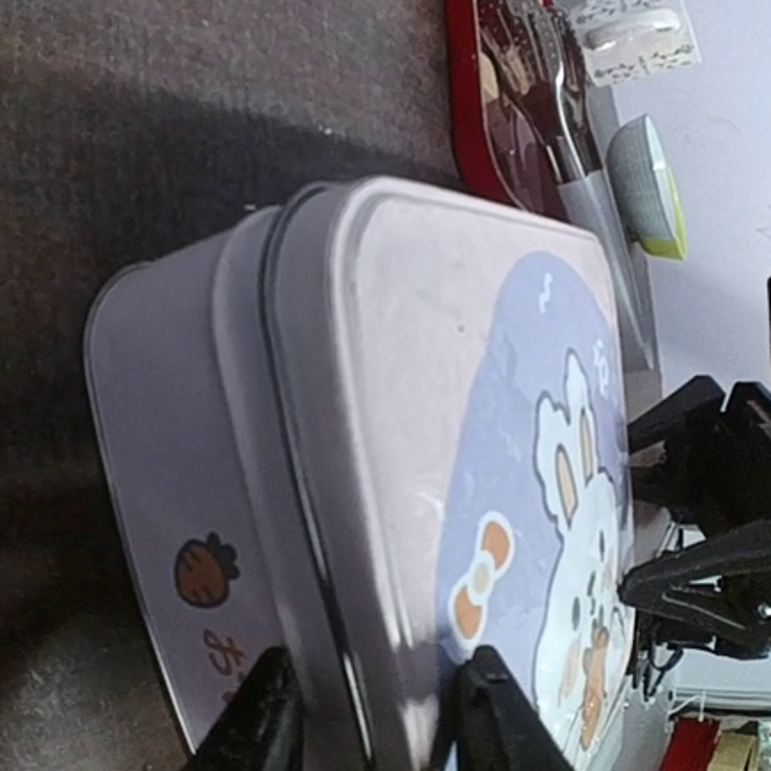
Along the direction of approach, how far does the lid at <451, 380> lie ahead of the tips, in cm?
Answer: The lid at <451, 380> is 2.5 cm ahead.
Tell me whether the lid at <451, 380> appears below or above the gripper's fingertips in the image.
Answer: The lid at <451, 380> appears above the gripper's fingertips in the image.
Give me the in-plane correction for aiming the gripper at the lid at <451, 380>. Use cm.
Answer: Approximately 1.2 cm to the right and 4.5 cm up.
